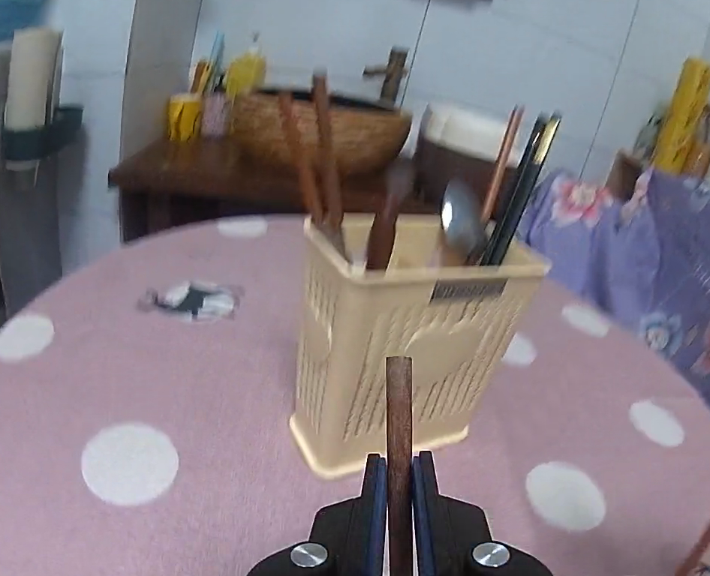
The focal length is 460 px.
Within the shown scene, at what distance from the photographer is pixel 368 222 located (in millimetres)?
274

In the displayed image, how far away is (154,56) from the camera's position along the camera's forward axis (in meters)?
0.86

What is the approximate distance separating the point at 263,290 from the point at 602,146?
122.5 centimetres

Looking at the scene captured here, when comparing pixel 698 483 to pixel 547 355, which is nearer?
pixel 698 483

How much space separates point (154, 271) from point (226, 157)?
1.704 ft

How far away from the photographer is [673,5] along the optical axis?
979 millimetres

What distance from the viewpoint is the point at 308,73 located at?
3.736 feet

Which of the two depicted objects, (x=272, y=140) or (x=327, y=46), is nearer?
(x=272, y=140)

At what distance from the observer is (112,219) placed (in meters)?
0.90

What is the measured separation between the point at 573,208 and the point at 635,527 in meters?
0.71

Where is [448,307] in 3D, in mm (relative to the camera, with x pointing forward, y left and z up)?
(247, -51, -10)

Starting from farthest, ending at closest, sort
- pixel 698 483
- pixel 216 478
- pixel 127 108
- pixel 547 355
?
pixel 127 108
pixel 547 355
pixel 698 483
pixel 216 478

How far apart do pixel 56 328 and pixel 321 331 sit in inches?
11.37

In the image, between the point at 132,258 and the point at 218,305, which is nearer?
the point at 218,305

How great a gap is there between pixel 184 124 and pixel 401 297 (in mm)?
990

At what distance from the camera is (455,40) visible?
1099 mm

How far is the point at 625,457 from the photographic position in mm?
344

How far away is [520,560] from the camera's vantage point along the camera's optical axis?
67 millimetres

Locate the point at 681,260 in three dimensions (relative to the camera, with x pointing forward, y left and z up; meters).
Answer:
(0.911, -0.779, 0.093)

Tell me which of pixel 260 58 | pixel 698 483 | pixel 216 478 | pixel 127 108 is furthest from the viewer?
pixel 260 58

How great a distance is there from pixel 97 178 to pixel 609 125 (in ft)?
4.53

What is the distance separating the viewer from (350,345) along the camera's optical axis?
23.3 centimetres

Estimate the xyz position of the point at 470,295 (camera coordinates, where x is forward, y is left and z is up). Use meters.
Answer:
(0.250, -0.063, -0.004)
